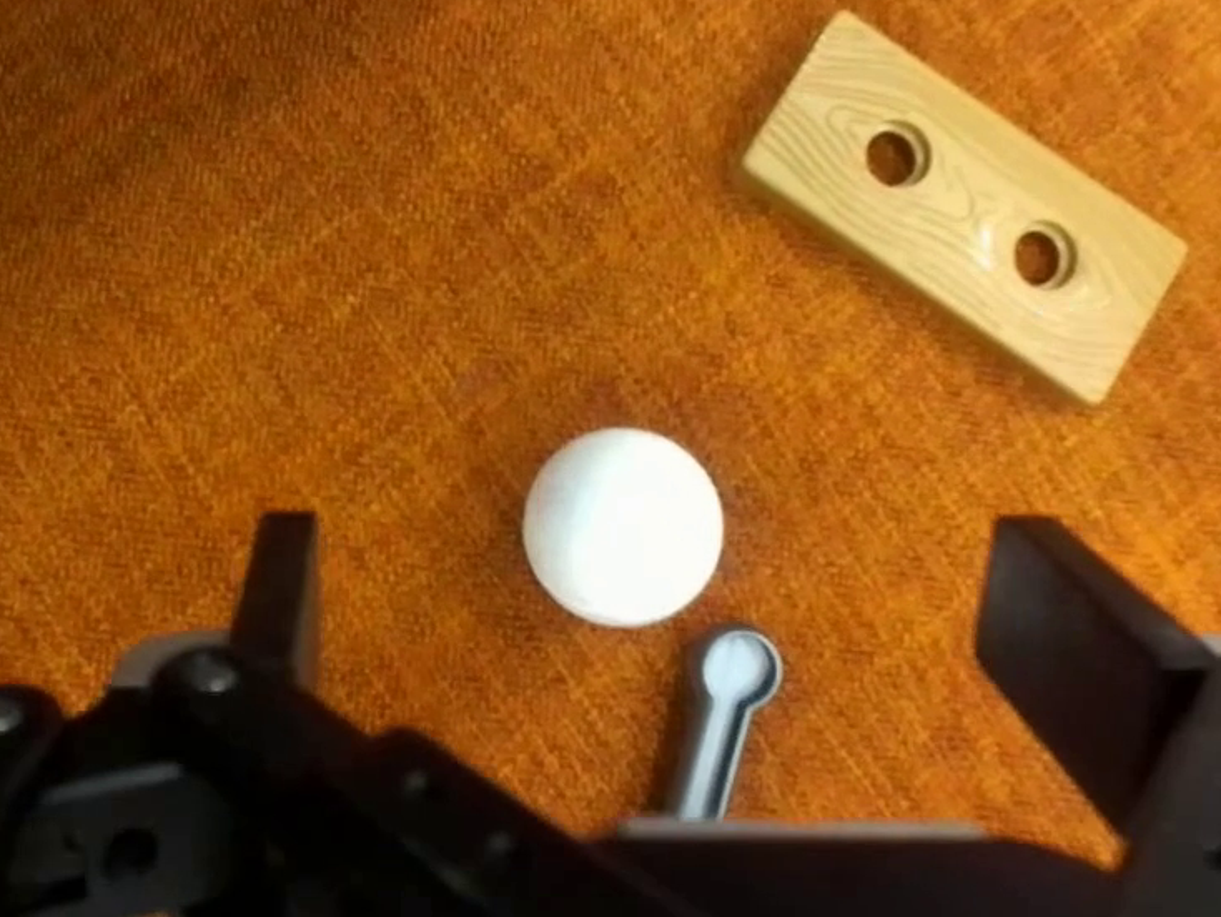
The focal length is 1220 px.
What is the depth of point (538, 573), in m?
0.23
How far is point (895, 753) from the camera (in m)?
0.25
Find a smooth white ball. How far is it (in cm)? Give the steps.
Position in the image: (626, 526)
Opposite edges: (553, 456), (694, 598)
Span in the image = √((694 - 553)² + (598 - 456)²) = 200 px
True span ≈ 3.7 cm
Distance from the camera = focal length × true span / span in the image = 1220 × 3.7 / 200 = 22.6 cm
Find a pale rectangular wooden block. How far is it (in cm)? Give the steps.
Position in the image: (997, 190)
Opposite edges: (789, 87), (1144, 326)
Span in the image = √((1144 - 789)² + (326 - 87)²) = 428 px
True span ≈ 8.9 cm
Distance from the camera = focal length × true span / span in the image = 1220 × 8.9 / 428 = 25.4 cm
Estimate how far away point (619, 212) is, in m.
0.26
